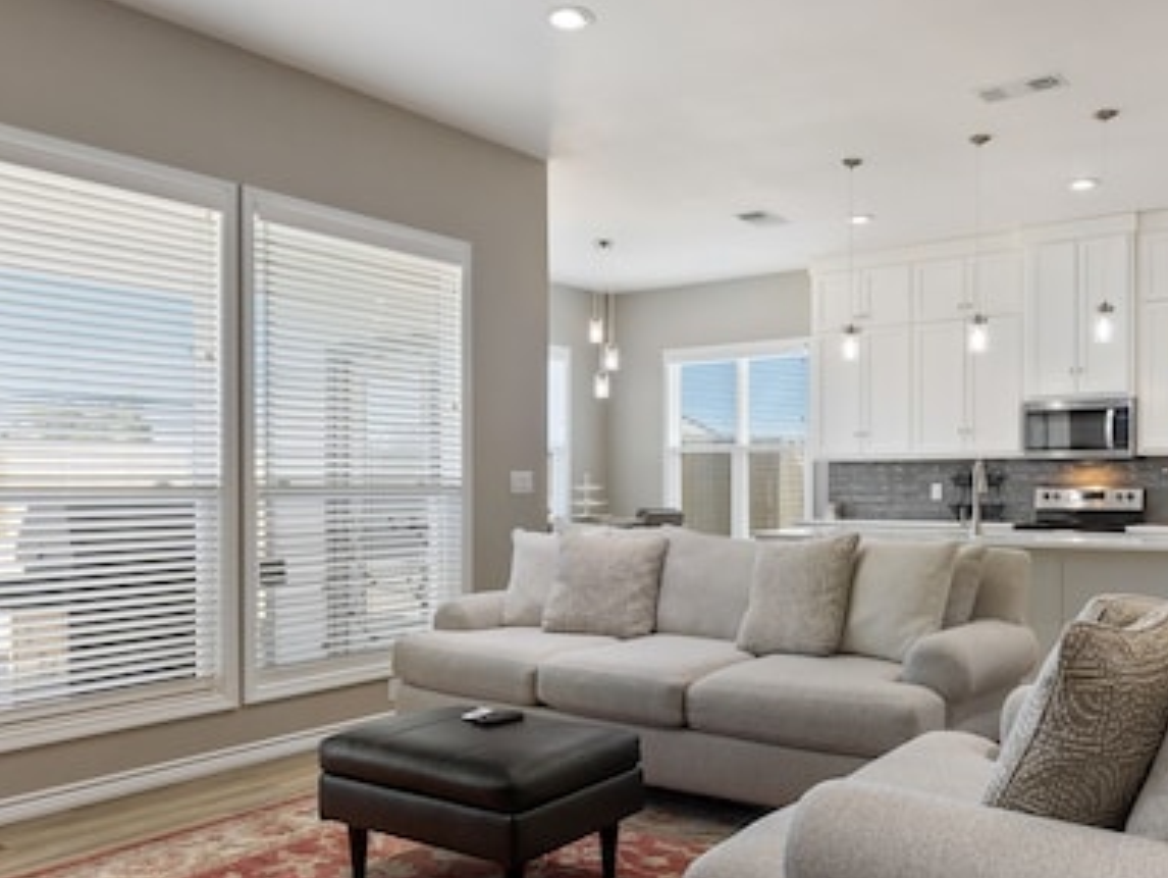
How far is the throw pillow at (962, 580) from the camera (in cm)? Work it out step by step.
Endpoints: (973, 543), (955, 626)
Actual size ≈ 31.2 cm
Size in pixels = √((973 - 955)² + (626 - 543)²) = 85 px
Focal length ≈ 1050 px
Distance from the camera = focal length · actual size / size in pixels = 1050 · 31.2 / 85 = 385.4 cm
